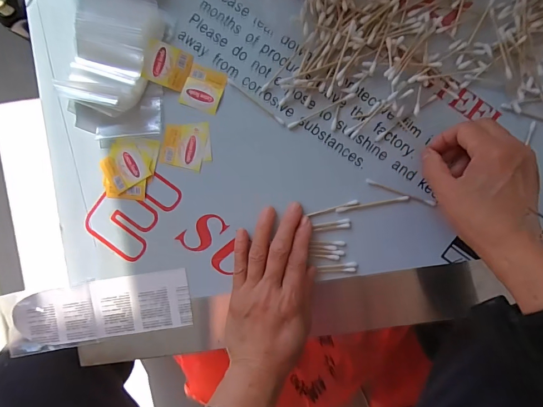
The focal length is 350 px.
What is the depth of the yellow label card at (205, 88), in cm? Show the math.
Edge pixels: (210, 68), (195, 108)
Physical span ≈ 4.3 cm
Span in pixels = √((210 − 195)² + (108 − 68)²) = 43 px
Distance from the camera = focal length × physical span / span in pixels = 350 × 4.3 / 43 = 35.0 cm
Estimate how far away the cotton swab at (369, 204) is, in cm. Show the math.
Edge pixels: (336, 210), (409, 198)
Physical span ≈ 7.5 cm
Span in pixels = √((409 − 336)² + (210 − 198)²) = 74 px
Distance from the camera = focal length × physical span / span in pixels = 350 × 7.5 / 74 = 35.5 cm
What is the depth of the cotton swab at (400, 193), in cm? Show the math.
Edge pixels: (365, 180), (436, 205)
Physical span ≈ 7.4 cm
Span in pixels = √((436 − 365)² + (205 − 180)²) = 75 px
Distance from the camera = focal length × physical span / span in pixels = 350 × 7.4 / 75 = 34.5 cm
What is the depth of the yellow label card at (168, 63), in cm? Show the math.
Edge pixels: (145, 57), (188, 76)
Physical span ≈ 4.7 cm
Span in pixels = √((188 − 145)² + (76 − 57)²) = 47 px
Distance from the camera = focal length × physical span / span in pixels = 350 × 4.7 / 47 = 35.0 cm
